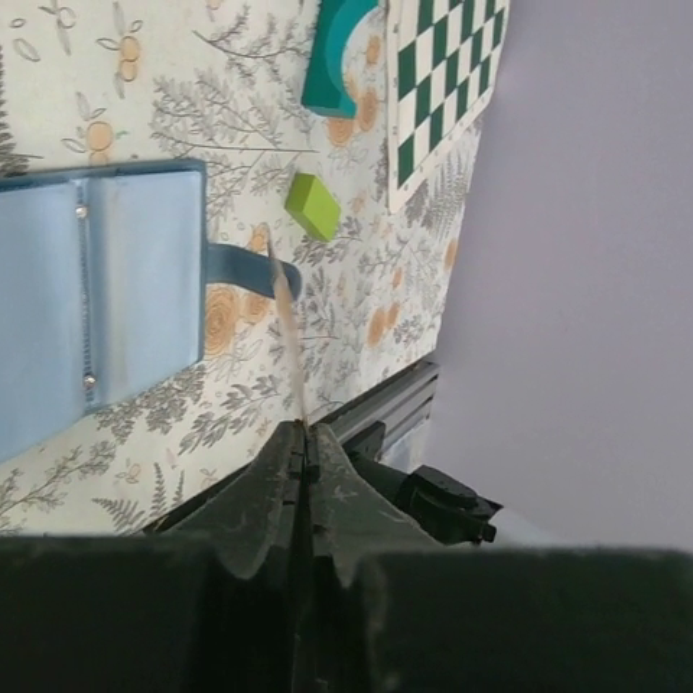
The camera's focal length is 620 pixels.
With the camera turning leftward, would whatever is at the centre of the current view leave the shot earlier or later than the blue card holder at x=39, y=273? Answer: Earlier.
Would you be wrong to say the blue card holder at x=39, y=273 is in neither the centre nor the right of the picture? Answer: No.
